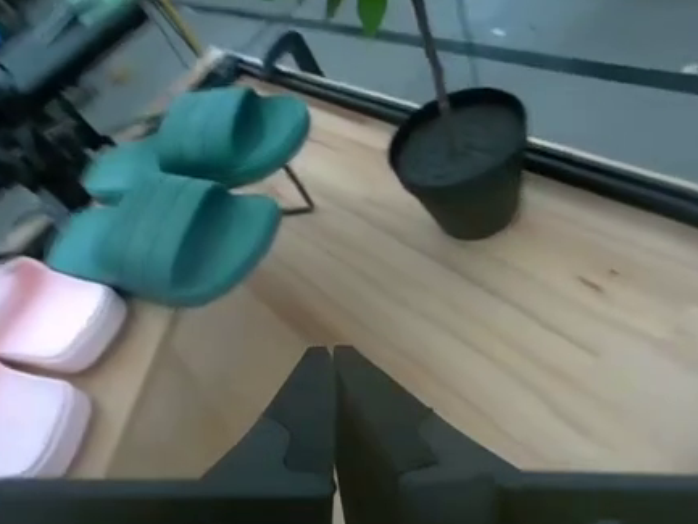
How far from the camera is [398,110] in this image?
673mm

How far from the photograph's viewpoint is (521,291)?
471mm

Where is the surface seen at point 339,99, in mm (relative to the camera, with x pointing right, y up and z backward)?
(-16, 232, -756)

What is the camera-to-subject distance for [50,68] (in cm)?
102.6

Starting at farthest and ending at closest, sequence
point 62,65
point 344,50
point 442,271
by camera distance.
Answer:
1. point 344,50
2. point 62,65
3. point 442,271

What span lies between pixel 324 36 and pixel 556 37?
130.5cm

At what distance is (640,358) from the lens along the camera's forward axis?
402 mm

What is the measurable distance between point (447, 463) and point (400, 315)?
443mm

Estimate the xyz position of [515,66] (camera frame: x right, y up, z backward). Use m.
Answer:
(0.610, 0.727, -2.056)

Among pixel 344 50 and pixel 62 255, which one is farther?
pixel 344 50

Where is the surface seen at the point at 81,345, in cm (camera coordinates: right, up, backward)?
(-20.5, -6.4, -37.8)

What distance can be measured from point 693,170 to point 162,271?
61.70 inches

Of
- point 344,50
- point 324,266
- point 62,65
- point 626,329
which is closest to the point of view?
point 626,329

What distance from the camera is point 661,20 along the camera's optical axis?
1.90 metres

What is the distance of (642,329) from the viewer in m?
0.41

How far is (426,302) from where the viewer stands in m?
0.50

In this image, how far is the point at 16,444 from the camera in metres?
0.34

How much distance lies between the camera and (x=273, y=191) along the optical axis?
0.70m

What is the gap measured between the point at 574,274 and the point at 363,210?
0.23m

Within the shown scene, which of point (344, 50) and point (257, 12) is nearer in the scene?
point (344, 50)

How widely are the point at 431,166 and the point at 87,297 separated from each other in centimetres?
31.7

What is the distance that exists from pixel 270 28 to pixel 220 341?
3155 mm

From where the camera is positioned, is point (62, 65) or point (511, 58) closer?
point (62, 65)
